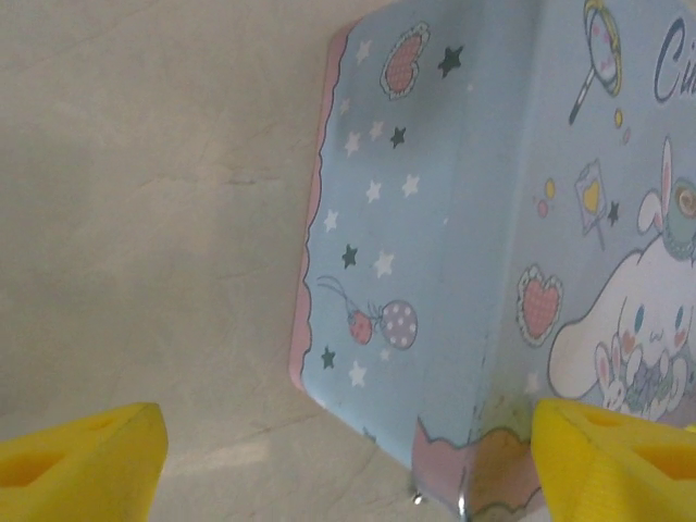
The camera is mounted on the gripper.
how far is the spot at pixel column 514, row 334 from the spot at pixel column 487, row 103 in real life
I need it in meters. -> Roughly 0.046 meters
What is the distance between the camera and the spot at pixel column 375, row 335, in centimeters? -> Roughly 10.6 centimeters
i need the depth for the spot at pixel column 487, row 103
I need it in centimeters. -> Roughly 8.5 centimeters
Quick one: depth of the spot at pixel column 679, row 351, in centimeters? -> Roughly 13.9 centimeters
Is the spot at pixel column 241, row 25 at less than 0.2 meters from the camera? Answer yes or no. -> Yes
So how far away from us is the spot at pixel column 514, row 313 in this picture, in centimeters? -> Roughly 8.3 centimeters
